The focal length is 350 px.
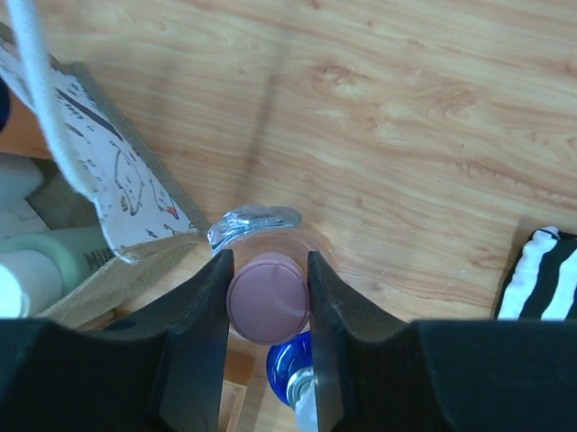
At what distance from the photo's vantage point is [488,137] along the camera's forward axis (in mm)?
324

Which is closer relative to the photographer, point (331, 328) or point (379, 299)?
point (331, 328)

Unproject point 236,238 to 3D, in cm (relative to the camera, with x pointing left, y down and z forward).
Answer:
(2.2, 1.1, 15.9)

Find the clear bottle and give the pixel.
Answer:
(267, 302)

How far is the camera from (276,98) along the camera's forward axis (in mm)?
334

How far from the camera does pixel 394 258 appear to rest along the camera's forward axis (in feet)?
1.10

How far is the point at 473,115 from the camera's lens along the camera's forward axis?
32.4 centimetres

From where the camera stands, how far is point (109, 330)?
0.07 meters

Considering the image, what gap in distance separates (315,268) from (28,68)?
142 mm

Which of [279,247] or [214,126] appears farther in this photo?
[214,126]

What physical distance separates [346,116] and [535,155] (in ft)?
0.59

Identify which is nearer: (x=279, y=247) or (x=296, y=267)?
(x=296, y=267)

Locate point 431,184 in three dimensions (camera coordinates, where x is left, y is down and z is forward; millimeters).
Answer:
(-137, -27, 329)

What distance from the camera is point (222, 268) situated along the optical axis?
0.399ft

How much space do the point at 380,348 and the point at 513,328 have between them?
1.6cm

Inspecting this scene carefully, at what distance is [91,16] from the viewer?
13.40 inches

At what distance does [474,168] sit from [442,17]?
14.3cm

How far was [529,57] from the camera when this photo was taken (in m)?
0.32
